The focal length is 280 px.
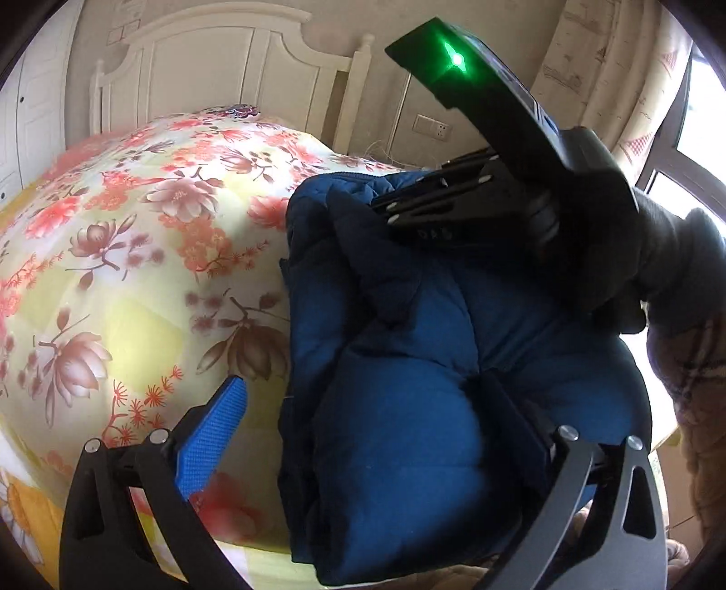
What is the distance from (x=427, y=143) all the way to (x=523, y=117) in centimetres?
125.1

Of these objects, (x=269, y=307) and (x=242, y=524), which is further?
(x=269, y=307)

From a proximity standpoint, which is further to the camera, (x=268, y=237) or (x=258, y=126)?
(x=258, y=126)

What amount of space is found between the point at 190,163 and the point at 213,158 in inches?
1.33

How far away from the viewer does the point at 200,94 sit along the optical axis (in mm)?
855

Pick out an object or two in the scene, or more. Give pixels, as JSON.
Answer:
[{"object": "green light", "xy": [456, 59]}, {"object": "white panelled headboard", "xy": [218, 68]}]

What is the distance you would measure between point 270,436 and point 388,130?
124.4 centimetres

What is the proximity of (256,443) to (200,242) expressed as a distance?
0.171m

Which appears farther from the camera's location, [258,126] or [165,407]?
[258,126]

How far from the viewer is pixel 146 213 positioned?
0.634ft

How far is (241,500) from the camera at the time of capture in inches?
4.02

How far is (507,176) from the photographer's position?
0.303 ft

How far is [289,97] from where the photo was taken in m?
0.930

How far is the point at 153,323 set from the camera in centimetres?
14.7

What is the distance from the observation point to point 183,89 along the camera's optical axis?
817 mm

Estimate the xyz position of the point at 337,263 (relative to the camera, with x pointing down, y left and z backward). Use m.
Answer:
(-0.019, 0.013, -0.151)

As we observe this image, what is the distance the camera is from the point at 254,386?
151 mm

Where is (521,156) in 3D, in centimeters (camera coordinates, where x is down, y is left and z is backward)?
(-5.0, -5.7, -7.8)
